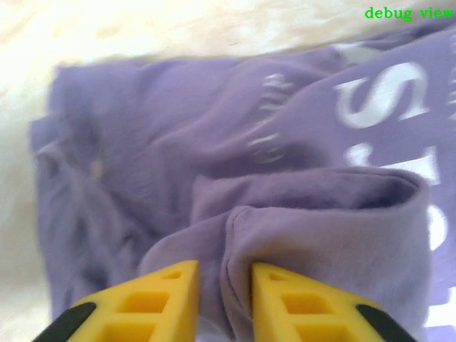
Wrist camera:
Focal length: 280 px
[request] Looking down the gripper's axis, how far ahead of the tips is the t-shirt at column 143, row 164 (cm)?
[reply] Still 6.9 centimeters.
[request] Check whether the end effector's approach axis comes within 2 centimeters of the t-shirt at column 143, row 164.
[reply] no
